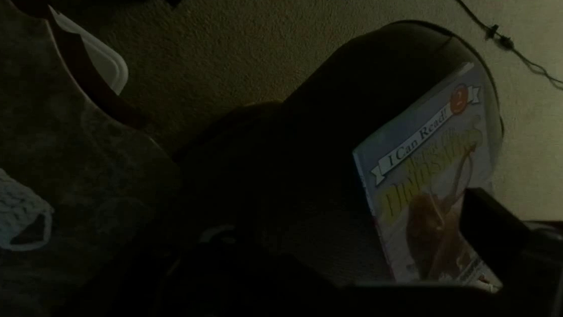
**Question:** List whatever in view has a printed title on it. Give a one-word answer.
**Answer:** book

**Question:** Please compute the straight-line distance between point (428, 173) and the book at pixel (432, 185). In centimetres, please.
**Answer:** 1.4 centimeters

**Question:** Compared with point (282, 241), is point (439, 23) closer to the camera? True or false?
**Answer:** false

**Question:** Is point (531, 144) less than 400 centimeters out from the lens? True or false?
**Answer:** true

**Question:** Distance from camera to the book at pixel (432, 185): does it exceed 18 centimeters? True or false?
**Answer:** true

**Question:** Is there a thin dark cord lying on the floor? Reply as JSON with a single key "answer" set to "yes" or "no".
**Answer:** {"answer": "yes"}

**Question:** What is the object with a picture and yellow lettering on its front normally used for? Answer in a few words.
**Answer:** reading stories

